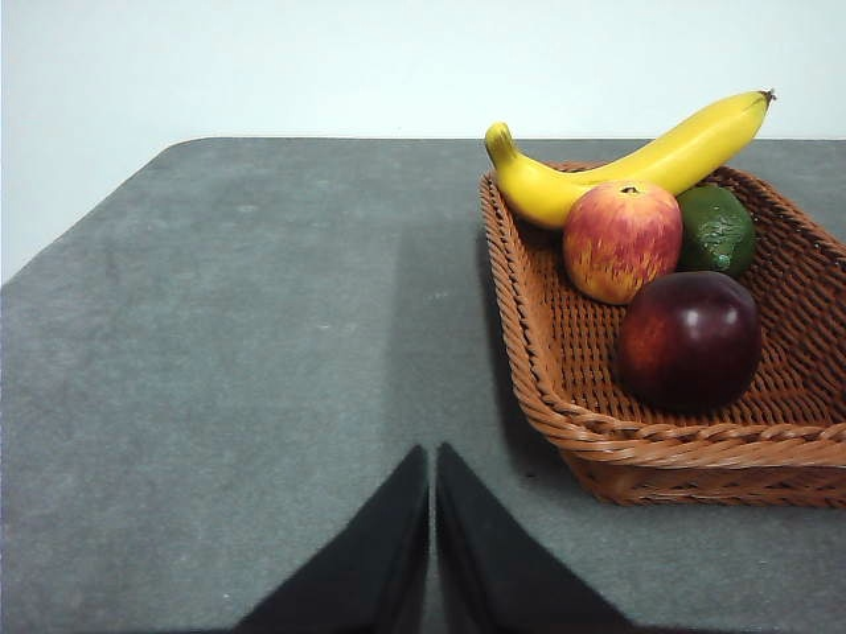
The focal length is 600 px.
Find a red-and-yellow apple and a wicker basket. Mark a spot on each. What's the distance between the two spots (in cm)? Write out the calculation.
Red-and-yellow apple: pixel (621, 241), depth ≈ 34.0 cm
Wicker basket: pixel (635, 443), depth ≈ 20.6 cm
Gap across the image ≈ 9.4 cm
Depth gap = 34.0 - 20.6 = 13.4 cm
Distance = √(gap across the image² + depth gap²) = √(9.4² + 13.4²) = 16.4 cm
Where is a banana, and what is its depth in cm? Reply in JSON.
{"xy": [635, 159], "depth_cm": 40.7}
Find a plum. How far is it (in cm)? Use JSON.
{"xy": [689, 338], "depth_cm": 26.4}
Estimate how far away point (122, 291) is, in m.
0.405
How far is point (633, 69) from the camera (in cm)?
67.1
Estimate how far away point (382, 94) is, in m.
0.676
